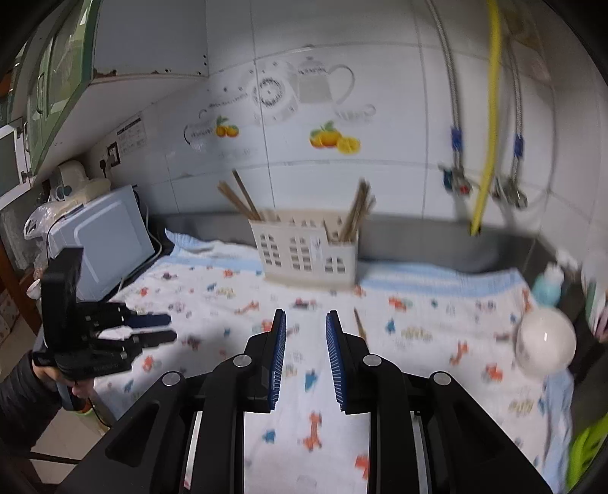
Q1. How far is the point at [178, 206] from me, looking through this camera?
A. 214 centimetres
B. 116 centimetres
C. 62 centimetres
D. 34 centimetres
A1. C

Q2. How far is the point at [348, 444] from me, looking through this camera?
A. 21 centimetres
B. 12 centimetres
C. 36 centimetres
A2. A

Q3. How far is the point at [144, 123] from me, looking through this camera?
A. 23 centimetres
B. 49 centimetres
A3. B

